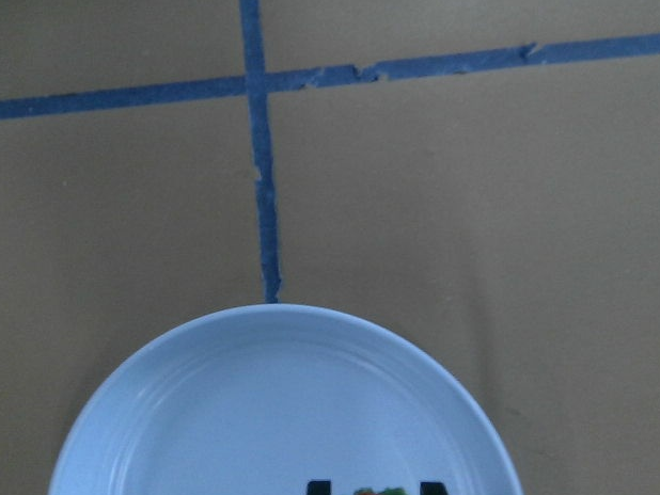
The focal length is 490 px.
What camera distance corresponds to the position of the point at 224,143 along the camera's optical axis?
0.24 metres

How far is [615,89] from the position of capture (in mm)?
227

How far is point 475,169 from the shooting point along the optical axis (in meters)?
0.23

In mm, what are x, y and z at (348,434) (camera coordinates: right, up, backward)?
(9, -86, -227)

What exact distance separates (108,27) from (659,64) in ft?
0.87

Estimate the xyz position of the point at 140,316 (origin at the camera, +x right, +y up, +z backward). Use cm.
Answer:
(-9.1, -3.3, -23.8)

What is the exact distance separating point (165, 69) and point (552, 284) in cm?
21.1

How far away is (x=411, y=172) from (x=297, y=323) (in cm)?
8.8

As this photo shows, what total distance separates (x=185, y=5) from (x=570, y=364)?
25.0 cm

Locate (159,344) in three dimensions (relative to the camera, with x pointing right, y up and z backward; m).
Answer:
(-0.072, -0.041, -0.210)

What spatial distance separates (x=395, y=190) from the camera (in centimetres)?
23.3

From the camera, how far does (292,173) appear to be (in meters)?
0.24

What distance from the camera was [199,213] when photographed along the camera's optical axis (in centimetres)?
23.8

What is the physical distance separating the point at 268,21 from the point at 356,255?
0.398ft

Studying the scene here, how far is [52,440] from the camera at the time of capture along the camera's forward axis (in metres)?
0.24

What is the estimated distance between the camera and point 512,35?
0.759ft

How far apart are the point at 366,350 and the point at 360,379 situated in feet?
0.05

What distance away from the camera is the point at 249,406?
23.0 cm
